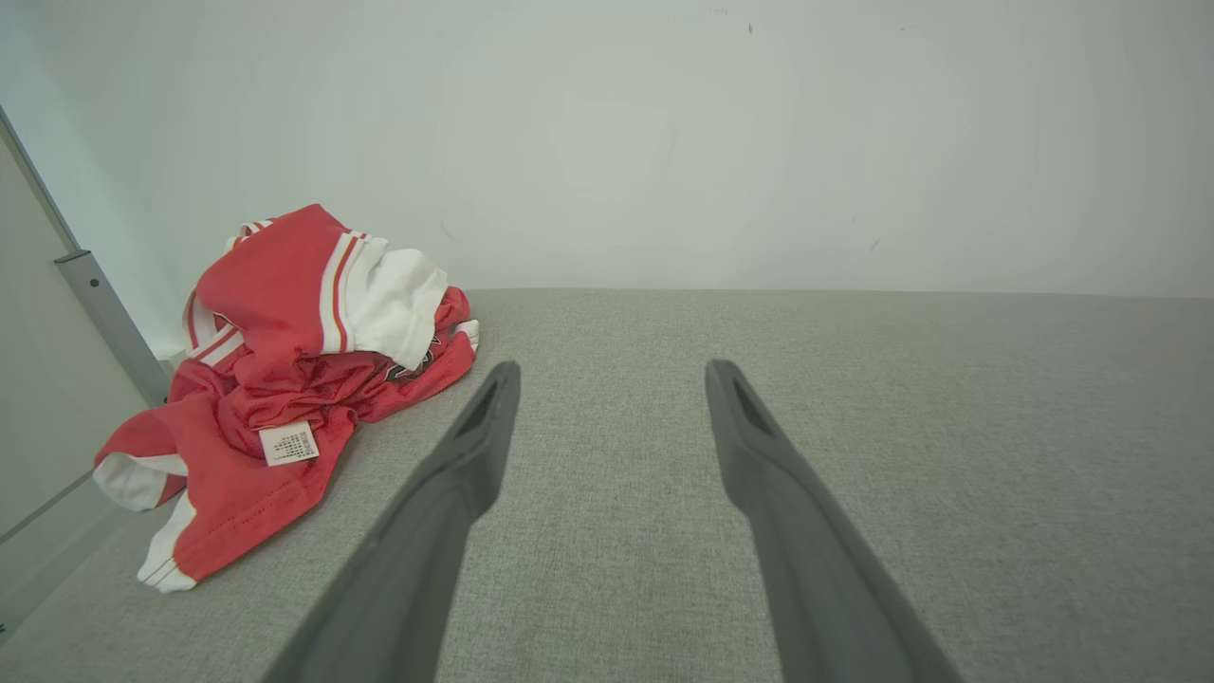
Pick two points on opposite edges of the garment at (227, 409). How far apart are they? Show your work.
Real size ≈ 25.3 cm
Edge pixels: (120, 504), (410, 250)
Apparent size = √((410 − 120)² + (504 − 250)²) = 386 px
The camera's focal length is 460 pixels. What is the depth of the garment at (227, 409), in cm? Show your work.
Distance from the camera = focal length × real size / apparent size = 460 × 25.3 / 386 = 30.2 cm
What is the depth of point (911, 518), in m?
0.217
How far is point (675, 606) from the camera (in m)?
0.196
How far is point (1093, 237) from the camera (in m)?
0.555
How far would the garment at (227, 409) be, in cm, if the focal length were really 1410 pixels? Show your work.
Distance from the camera = focal length × real size / apparent size = 1410 × 25.3 / 386 = 92.4 cm
